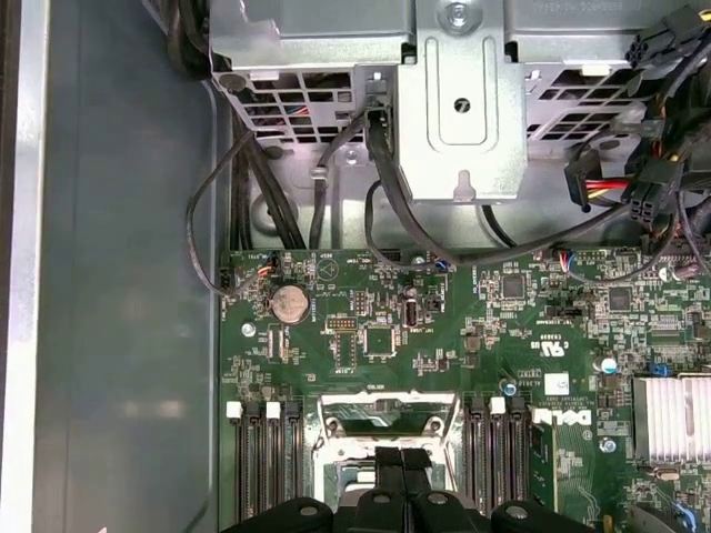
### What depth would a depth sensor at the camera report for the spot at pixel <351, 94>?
The camera sees the spot at pixel <351, 94> at a depth of 195 mm.

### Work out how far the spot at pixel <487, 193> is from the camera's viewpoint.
The image puts the spot at pixel <487, 193> at a depth of 163 mm.

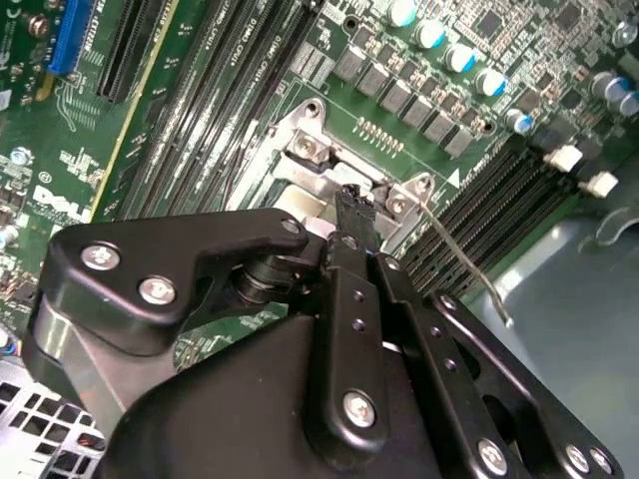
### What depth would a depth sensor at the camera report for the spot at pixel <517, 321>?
The camera sees the spot at pixel <517, 321> at a depth of 176 mm.

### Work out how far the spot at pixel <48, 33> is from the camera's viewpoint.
The image puts the spot at pixel <48, 33> at a depth of 125 mm.

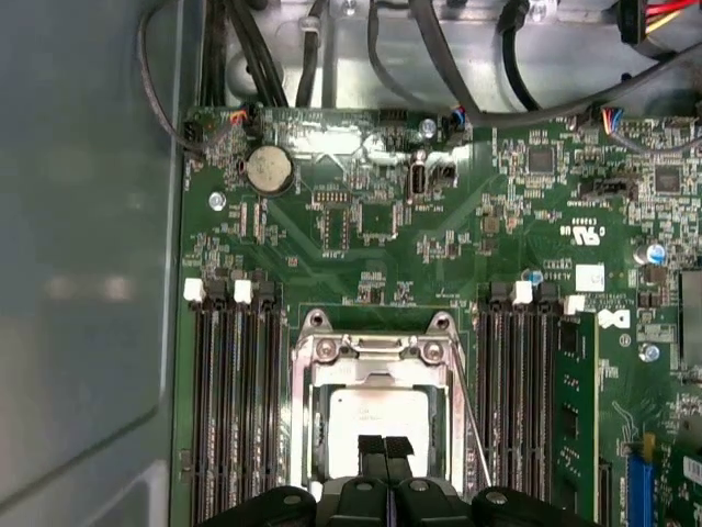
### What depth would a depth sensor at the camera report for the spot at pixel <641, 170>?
The camera sees the spot at pixel <641, 170> at a depth of 196 mm.

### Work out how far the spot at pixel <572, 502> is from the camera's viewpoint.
The image puts the spot at pixel <572, 502> at a depth of 170 mm.

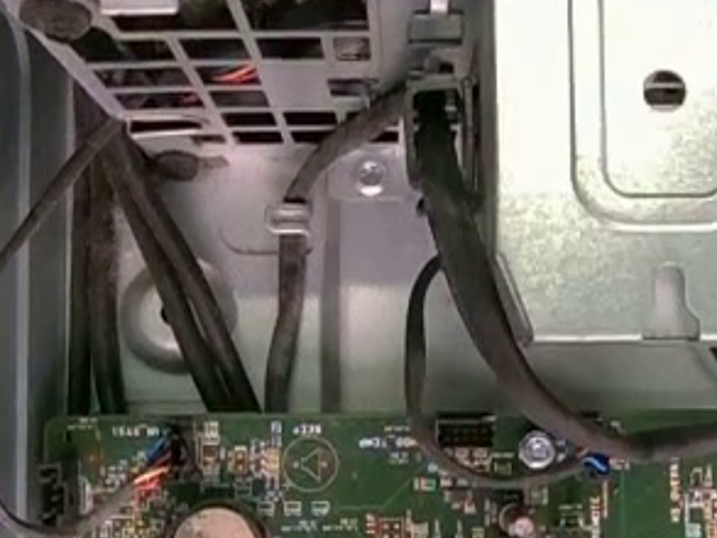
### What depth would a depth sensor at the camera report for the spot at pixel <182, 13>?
The camera sees the spot at pixel <182, 13> at a depth of 160 mm.

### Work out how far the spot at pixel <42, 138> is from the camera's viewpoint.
The image puts the spot at pixel <42, 138> at a depth of 223 mm.

